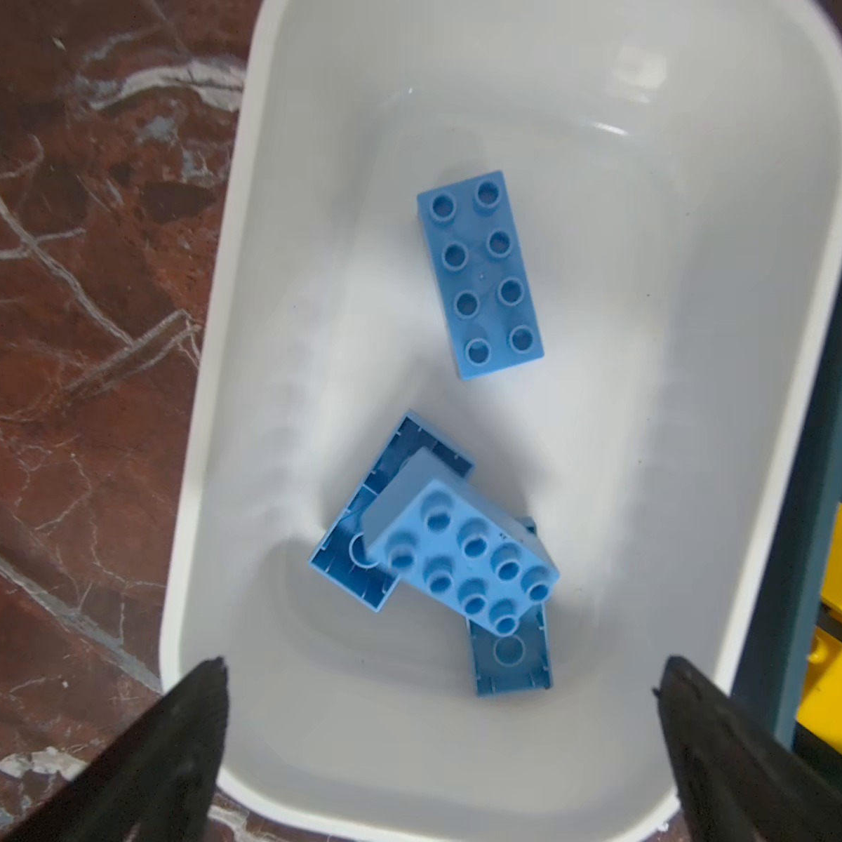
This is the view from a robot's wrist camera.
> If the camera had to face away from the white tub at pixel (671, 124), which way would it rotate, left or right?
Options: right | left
left
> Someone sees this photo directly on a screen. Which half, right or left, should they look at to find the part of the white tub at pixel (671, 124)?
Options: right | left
right
